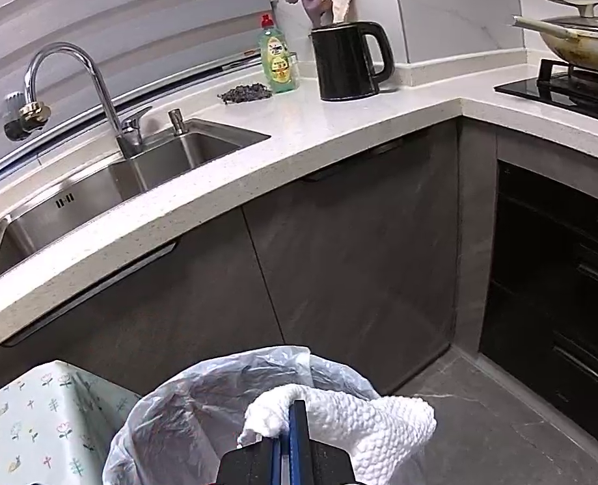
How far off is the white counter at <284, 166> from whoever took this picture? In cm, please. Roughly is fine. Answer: 59
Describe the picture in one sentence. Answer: A gripper holds a white textured cloth or towel over a lined bin in a kitchen with a sink, a black kettle and a pan on a stove.
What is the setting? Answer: It is a kitchen with a light countertop and dark cabinets.
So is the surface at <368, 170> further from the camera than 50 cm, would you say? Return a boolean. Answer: true
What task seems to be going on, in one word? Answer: Disposal
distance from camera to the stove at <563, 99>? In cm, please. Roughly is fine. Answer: 69
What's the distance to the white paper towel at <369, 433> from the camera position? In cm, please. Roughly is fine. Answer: 15
